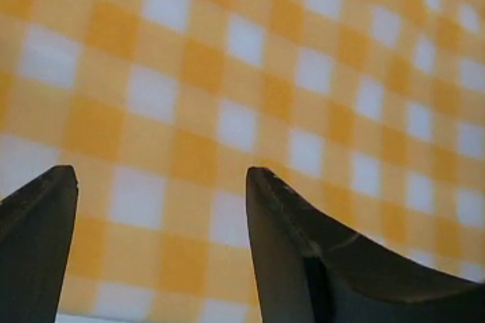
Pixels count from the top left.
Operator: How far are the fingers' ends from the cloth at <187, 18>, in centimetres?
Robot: 14.8cm
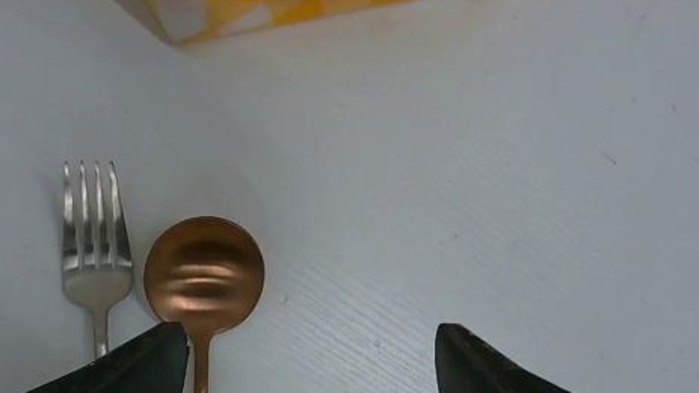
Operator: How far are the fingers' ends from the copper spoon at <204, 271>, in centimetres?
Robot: 10.0cm
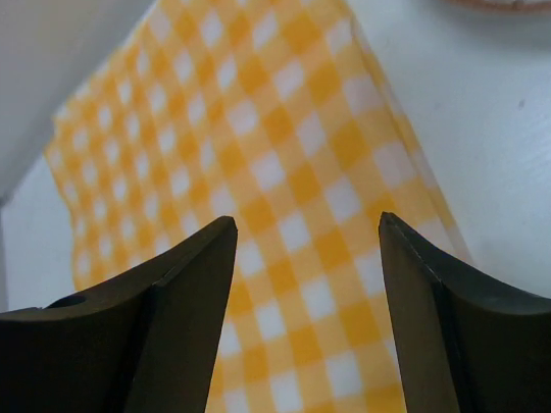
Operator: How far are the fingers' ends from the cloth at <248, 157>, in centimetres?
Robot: 18.3cm
